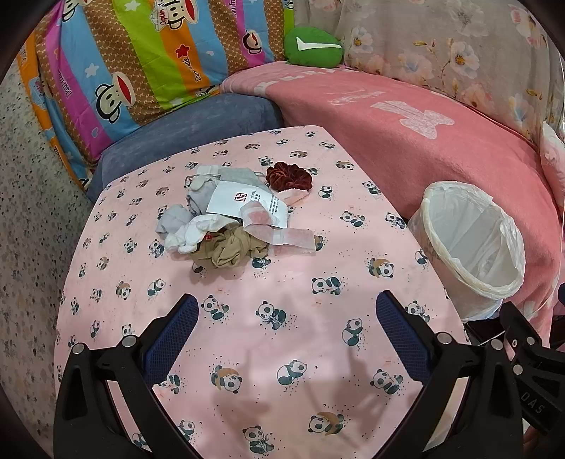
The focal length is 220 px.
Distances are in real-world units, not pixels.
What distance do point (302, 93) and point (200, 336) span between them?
717 millimetres

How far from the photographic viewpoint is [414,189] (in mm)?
458

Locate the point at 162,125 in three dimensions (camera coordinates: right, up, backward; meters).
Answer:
(-0.508, 0.430, -0.702)

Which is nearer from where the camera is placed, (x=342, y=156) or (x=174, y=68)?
(x=342, y=156)

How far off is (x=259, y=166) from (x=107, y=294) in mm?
366

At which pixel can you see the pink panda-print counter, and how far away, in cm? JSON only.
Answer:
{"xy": [247, 353], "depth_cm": 20.4}

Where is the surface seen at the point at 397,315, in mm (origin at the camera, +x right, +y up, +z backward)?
(51, -39, -86)

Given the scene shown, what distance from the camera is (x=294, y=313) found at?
231 mm

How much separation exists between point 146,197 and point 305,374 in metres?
0.441

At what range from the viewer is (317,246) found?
284 mm

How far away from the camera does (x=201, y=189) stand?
0.304 m

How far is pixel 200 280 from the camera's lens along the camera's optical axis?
265mm

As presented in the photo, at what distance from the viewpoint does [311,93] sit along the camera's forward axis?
1.972 feet

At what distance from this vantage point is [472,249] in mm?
363

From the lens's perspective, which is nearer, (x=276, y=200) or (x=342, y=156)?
(x=276, y=200)

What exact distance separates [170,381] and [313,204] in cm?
31.7

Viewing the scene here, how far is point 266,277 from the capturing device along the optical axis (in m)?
0.262

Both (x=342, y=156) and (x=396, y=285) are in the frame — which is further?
(x=342, y=156)
